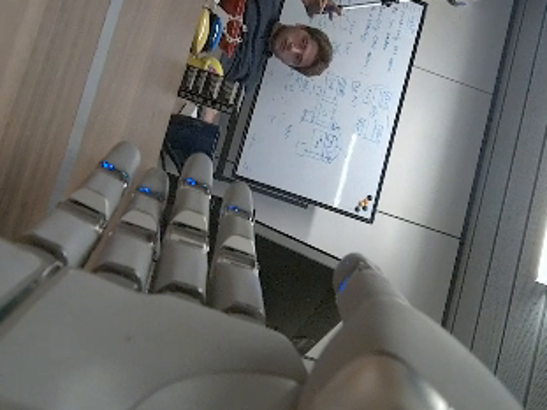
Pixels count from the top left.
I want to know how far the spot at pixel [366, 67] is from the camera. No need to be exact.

Roughly 2.16 m

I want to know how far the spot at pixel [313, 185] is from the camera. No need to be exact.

Roughly 2.10 m

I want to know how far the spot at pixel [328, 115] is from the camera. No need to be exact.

Roughly 2.12 m

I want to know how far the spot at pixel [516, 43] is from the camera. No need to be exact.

Roughly 2.39 m

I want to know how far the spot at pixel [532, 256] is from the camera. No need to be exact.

Roughly 1.92 m

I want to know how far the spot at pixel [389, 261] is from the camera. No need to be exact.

Roughly 2.30 m

